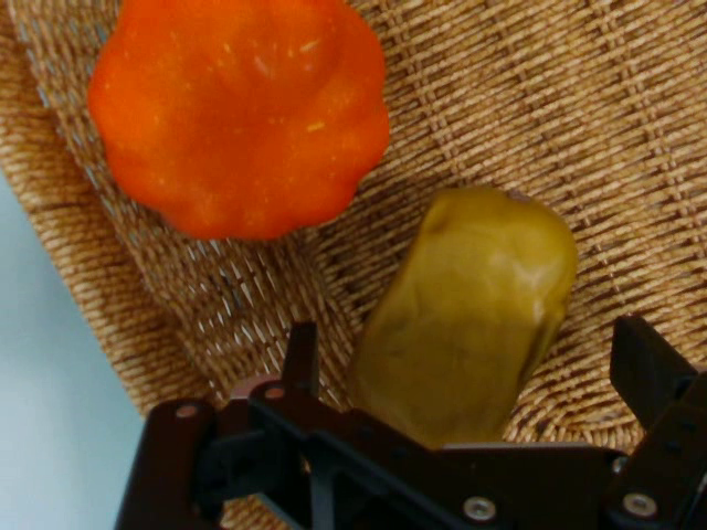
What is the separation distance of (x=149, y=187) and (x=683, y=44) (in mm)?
164

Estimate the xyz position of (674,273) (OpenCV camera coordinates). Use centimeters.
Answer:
(10.5, 0.3, 22.1)

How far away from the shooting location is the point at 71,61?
206mm

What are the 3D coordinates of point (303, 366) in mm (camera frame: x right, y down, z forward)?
(-12, 23, 153)

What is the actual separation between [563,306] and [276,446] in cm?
9.8

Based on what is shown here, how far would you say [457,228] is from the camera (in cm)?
19.0

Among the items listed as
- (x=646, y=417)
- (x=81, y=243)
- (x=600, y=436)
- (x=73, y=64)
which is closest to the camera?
(x=646, y=417)

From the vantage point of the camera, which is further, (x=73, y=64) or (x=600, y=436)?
(x=600, y=436)

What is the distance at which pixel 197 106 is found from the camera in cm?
16.8

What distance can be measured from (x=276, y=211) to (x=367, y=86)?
43mm

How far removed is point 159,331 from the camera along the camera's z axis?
0.198 m

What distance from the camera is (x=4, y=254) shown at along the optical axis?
0.355 m

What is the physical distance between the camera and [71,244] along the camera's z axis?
0.184 m

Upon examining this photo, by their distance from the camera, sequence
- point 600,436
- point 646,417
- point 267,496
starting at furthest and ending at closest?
point 600,436, point 646,417, point 267,496

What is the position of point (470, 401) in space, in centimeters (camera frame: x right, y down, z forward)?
(3.3, 4.0, 19.3)

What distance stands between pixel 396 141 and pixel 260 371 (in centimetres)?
9.1

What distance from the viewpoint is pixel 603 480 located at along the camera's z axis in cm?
10.8

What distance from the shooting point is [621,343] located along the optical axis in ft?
0.587

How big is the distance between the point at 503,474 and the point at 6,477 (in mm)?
376

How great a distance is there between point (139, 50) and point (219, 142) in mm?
29

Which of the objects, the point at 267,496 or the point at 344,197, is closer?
the point at 267,496

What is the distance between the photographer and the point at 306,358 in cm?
15.7

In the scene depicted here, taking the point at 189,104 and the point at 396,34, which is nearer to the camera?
the point at 189,104
